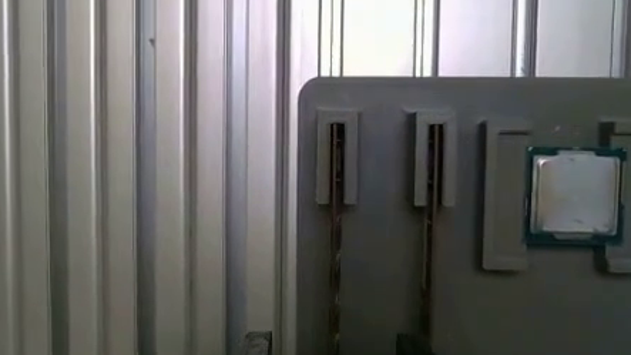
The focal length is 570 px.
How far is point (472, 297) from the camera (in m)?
0.227
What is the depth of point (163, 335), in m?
0.245
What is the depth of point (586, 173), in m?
0.209
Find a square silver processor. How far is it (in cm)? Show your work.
Position in the image: (574, 201)
Opposite edges: (575, 150), (575, 238)
Span in the image = 238 - 150 = 88 px
Real span ≈ 3.4 cm
Depth = focal length · real span / span in the image = 570 · 3.4 / 88 = 22.0 cm
